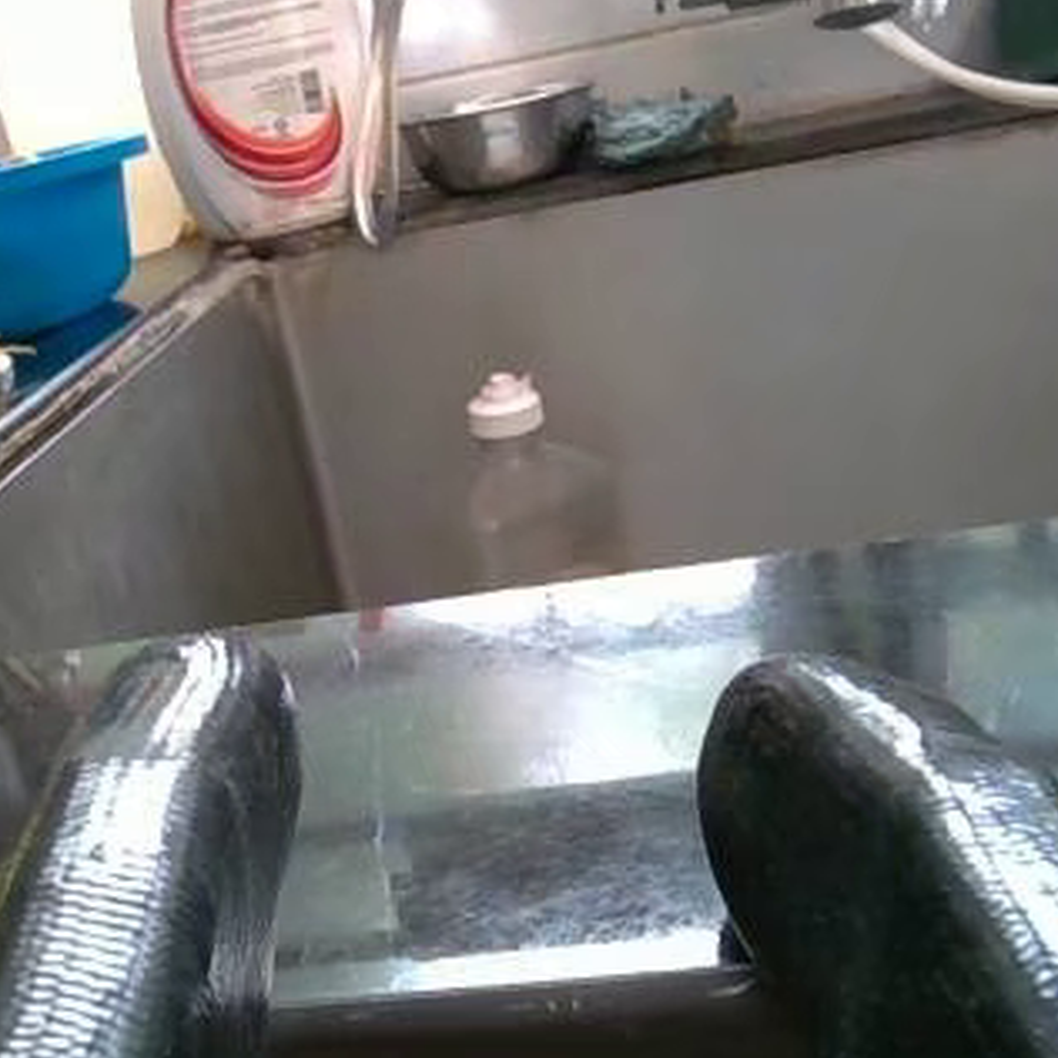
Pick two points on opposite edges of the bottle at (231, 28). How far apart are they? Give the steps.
Actual size ≈ 9.2 cm
Endpoints: (132, 28), (359, 28)
Size in pixels = 359 − 132 = 227 px
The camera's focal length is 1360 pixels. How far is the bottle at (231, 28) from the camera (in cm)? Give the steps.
Depth = focal length × actual size / size in pixels = 1360 × 9.2 / 227 = 55.1 cm
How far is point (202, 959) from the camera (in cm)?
6.6
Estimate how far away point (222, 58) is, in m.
0.55
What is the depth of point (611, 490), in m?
0.56
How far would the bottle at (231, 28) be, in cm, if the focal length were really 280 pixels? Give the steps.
Depth = focal length × actual size / size in pixels = 280 × 9.2 / 227 = 11.3 cm
